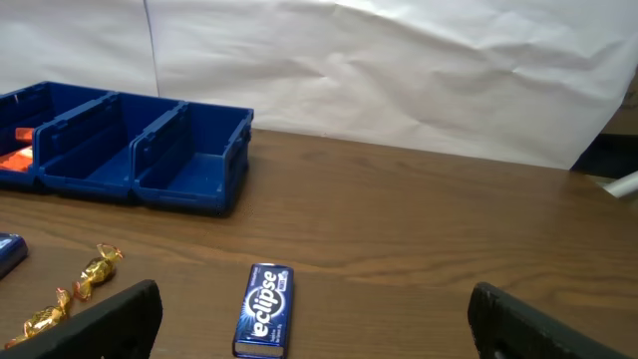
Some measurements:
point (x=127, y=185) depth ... 34.8 cm
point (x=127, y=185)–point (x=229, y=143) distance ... 11.7 cm
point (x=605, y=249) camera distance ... 42.9 cm
